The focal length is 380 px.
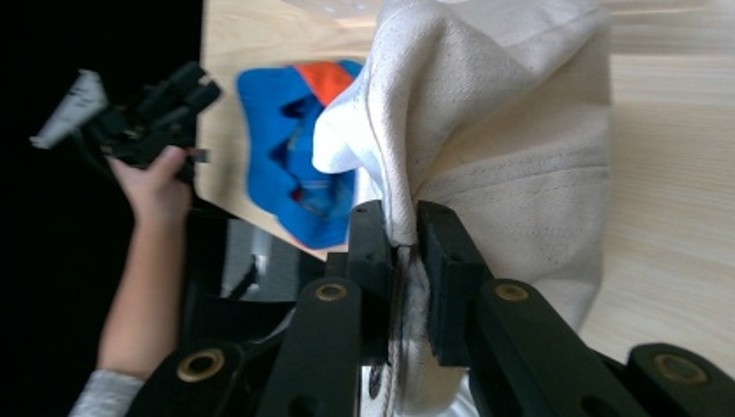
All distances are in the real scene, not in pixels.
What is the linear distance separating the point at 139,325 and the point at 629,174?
53.8cm

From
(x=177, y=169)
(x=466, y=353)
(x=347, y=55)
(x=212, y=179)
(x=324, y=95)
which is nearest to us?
(x=466, y=353)

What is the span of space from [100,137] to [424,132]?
1.384 ft

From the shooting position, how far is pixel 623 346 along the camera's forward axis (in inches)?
9.42

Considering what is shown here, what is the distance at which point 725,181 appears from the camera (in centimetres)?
20.2

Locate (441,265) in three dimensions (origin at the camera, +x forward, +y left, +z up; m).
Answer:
(0.078, -0.015, -0.012)

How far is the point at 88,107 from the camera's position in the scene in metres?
0.38

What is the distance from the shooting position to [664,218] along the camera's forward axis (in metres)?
0.22

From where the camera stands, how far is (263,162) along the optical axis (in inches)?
18.40

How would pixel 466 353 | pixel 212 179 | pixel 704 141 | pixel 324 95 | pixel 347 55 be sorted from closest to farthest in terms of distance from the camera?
pixel 466 353 → pixel 704 141 → pixel 324 95 → pixel 347 55 → pixel 212 179

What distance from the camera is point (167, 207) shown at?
0.45 m

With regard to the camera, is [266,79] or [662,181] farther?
[266,79]

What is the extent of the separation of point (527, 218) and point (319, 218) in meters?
0.27

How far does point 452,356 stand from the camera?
0.08 metres

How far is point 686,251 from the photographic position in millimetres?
215

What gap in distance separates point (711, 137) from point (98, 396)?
611mm

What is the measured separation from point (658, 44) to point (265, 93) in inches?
13.68

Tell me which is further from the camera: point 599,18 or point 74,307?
point 74,307

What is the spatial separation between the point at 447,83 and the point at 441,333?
0.201 feet

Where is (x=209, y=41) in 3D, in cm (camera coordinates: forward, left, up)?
(54.0, 22.6, 23.9)

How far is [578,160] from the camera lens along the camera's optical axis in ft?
0.46

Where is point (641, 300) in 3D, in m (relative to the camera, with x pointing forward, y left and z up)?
(0.232, -0.168, -0.056)

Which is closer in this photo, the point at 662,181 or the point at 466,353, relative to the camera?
the point at 466,353
